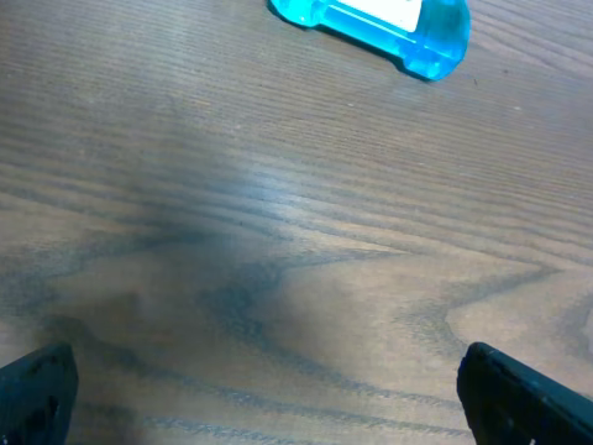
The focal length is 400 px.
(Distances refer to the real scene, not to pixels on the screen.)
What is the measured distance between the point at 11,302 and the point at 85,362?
0.127 ft

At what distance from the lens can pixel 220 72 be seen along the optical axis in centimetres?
22.9

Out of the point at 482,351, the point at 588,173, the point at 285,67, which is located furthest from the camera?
the point at 588,173

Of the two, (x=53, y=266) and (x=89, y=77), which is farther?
(x=89, y=77)

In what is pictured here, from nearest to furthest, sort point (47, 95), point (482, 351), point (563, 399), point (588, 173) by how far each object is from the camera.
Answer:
point (563, 399) < point (482, 351) < point (47, 95) < point (588, 173)

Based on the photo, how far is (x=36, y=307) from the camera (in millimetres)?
155

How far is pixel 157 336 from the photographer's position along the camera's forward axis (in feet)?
0.550

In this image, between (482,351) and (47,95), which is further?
(47,95)

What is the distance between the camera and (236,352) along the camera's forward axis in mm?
177

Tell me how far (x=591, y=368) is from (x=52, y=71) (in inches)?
13.46

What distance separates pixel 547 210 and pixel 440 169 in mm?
85

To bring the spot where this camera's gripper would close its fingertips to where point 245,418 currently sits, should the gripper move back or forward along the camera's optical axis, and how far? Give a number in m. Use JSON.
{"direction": "forward", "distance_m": 0.074}

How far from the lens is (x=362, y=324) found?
205mm

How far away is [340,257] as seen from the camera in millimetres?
214

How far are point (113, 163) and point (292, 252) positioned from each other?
9.8 cm

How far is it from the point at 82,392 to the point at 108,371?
1.2 cm

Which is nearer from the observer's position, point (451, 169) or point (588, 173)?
point (451, 169)

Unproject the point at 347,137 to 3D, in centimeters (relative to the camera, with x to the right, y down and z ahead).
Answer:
(3.0, -5.1, 24.5)

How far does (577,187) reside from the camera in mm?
304

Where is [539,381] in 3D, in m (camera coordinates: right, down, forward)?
(0.044, 0.029, 0.076)

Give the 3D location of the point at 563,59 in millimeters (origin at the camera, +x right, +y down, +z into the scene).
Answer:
(230, -140, 363)

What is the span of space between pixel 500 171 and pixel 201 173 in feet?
0.666

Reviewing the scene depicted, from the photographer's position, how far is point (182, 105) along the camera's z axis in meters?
0.212

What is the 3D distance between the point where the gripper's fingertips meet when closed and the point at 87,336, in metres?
0.101

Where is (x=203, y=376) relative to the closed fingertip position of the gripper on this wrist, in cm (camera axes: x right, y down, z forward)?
(-3.1, 3.2, 7.4)

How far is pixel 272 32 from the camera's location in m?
0.255

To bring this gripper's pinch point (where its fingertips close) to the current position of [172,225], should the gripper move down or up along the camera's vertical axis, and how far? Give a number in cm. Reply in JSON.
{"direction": "up", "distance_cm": 3.2}
